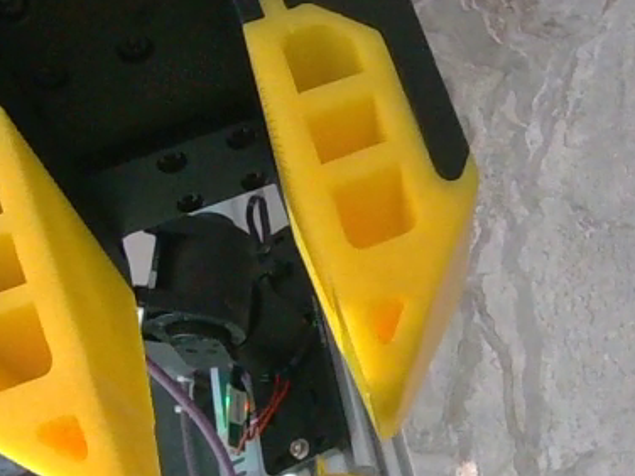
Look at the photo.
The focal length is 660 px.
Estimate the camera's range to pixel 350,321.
Approx. 3.5 inches
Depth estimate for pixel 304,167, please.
Approx. 3.7 inches
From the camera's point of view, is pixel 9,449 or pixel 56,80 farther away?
Pixel 56,80
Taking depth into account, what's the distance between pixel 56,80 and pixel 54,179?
Approx. 0.8 inches
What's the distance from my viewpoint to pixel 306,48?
Approx. 4.1 inches
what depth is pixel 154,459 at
Approx. 4.1 inches
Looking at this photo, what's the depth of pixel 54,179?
Approx. 4.5 inches
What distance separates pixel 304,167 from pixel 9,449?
Approx. 2.2 inches
